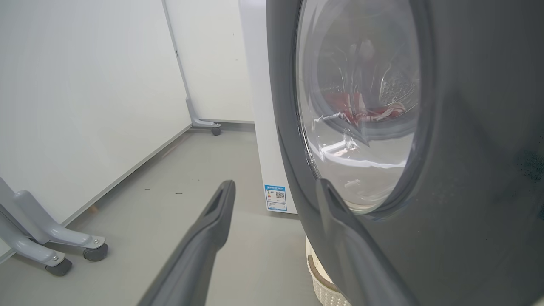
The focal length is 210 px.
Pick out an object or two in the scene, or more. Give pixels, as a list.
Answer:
- door (424, 169)

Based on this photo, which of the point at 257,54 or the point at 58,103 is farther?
the point at 58,103

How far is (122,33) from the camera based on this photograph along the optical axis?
758mm

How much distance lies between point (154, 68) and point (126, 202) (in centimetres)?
59.2

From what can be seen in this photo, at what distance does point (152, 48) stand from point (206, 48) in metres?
0.23

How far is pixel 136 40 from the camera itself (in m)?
0.82

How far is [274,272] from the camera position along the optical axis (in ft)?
1.71

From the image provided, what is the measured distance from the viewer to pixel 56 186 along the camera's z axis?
632 mm

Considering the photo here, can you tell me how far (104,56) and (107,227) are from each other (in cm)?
60.7

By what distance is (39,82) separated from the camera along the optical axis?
1.824 feet

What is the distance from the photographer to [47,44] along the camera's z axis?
1.823 feet

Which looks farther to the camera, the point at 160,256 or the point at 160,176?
the point at 160,176

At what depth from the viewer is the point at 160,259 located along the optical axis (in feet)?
1.90

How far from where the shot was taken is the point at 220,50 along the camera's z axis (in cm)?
96.1

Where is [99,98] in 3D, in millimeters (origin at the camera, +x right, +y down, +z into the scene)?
(-612, -190, 725)

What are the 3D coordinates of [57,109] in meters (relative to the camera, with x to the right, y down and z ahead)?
(-0.652, -0.132, 0.608)

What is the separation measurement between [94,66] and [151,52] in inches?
10.31

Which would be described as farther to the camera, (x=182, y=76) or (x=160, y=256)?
(x=182, y=76)
